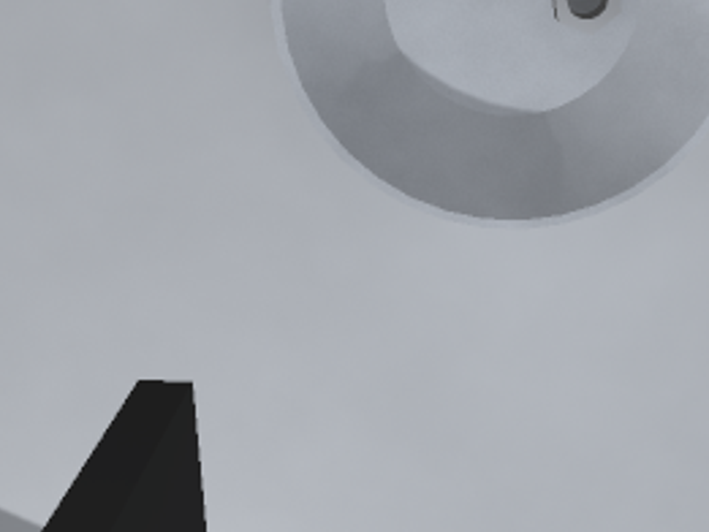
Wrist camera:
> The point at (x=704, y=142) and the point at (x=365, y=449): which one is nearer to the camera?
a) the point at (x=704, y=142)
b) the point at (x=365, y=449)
a
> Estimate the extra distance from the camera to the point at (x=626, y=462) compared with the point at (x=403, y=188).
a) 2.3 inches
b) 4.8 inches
a
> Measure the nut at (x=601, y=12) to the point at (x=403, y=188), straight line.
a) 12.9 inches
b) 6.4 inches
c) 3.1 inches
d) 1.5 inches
c
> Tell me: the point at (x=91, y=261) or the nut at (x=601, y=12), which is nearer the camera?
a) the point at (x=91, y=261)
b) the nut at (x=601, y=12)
b
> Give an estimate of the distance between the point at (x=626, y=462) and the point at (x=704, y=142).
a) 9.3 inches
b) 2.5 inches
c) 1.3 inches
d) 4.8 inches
d
